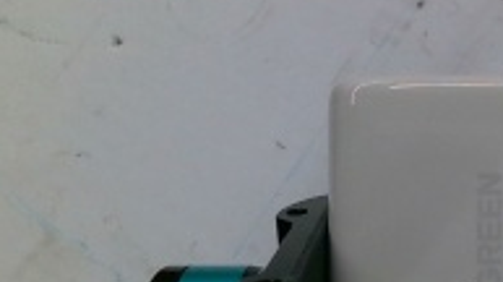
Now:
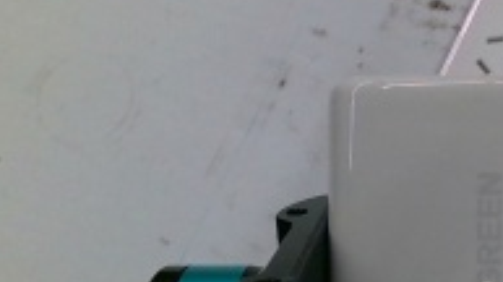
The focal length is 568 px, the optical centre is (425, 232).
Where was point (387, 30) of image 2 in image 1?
out of view
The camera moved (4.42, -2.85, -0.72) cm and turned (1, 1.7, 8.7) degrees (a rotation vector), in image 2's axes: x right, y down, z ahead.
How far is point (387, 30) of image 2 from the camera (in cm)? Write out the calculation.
Match in image 1: out of view, so can't triangulate
Estimated depth ≈ 28.0 cm
